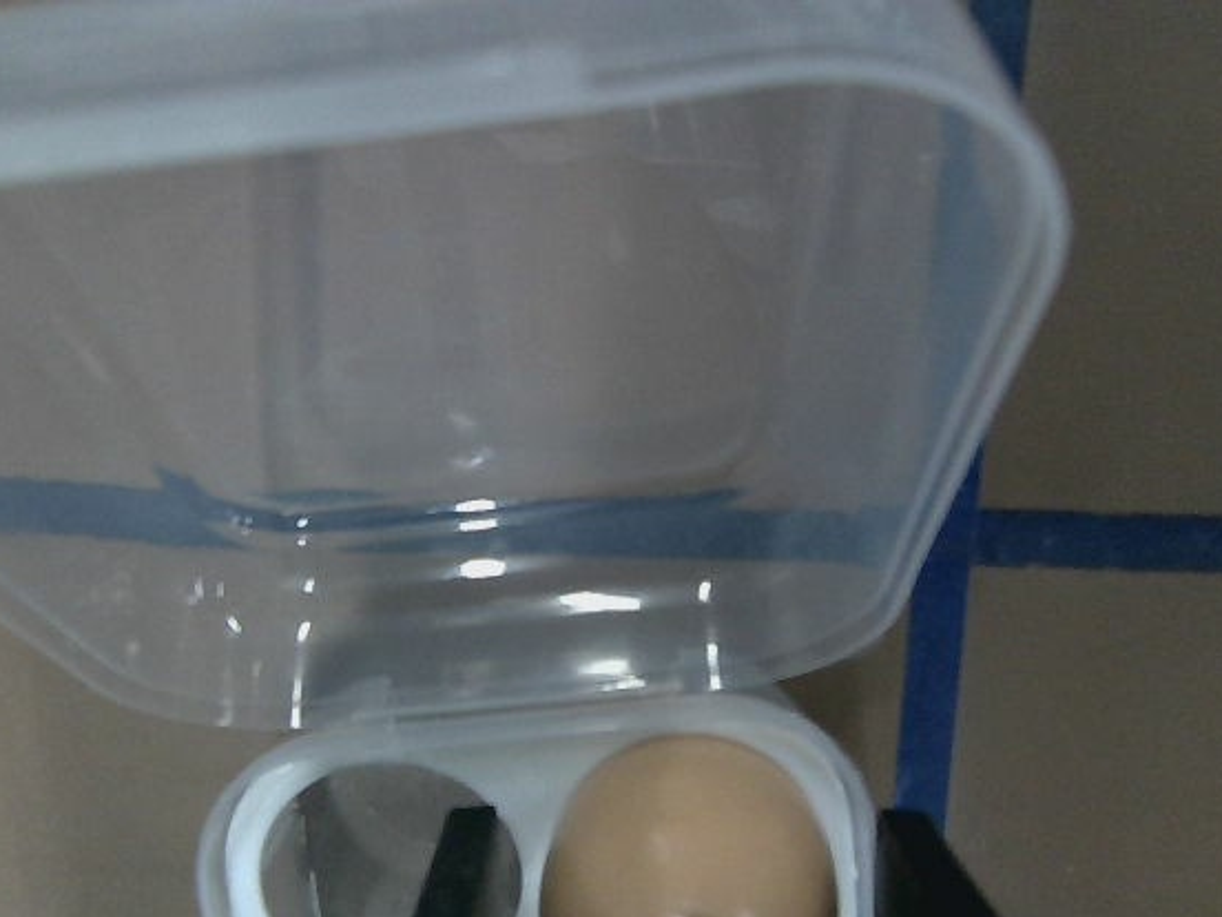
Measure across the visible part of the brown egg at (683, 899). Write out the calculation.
Real size ≈ 4.0 cm
Opposite edges: (541, 899), (835, 899)
Apparent size = 835 − 541 = 294 px
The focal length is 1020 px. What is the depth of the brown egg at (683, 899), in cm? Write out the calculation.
Distance from the camera = focal length × real size ÷ apparent size = 1020 × 4.0 ÷ 294 = 13.9 cm
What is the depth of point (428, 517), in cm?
17.8
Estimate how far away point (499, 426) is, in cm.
17.5
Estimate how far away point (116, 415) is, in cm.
17.6
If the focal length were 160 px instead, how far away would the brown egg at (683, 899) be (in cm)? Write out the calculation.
Distance from the camera = focal length × real size ÷ apparent size = 160 × 4.0 ÷ 294 = 2.2 cm
